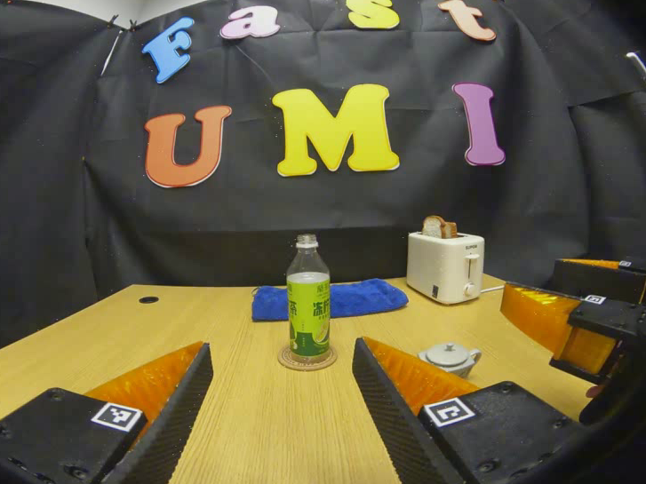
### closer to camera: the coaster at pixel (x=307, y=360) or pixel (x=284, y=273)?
The closer one is the coaster at pixel (x=307, y=360).

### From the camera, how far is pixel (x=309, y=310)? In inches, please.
It's 13.9 inches away.

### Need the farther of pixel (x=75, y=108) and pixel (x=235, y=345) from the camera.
It would be pixel (x=75, y=108).

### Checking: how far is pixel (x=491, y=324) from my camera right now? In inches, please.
17.3 inches from the camera.

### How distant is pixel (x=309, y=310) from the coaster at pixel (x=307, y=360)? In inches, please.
Somewhere around 3.4 inches.

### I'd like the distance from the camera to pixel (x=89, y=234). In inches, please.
26.9 inches, roughly.

